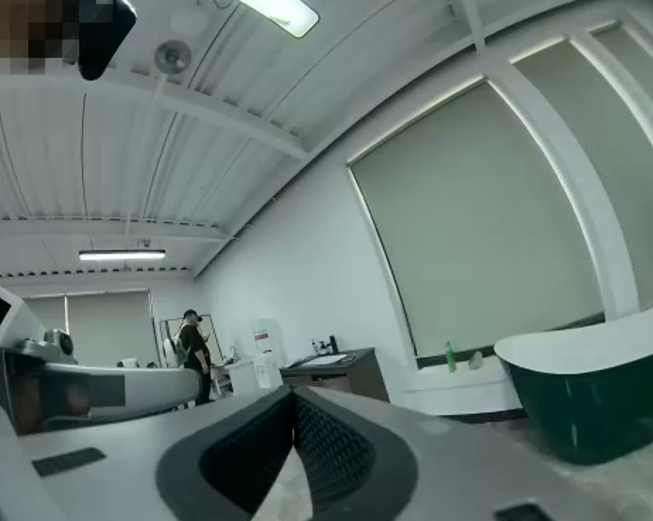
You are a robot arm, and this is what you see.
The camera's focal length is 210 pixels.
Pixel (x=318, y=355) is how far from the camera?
Approximately 2.17 m.

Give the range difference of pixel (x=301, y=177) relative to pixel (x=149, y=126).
Approximately 1.13 m.

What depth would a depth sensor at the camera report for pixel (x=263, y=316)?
Approximately 2.87 m.

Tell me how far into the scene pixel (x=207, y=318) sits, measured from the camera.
Approximately 4.11 m.

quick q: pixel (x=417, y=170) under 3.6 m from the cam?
Yes.

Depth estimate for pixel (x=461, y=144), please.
Approximately 1.66 m.

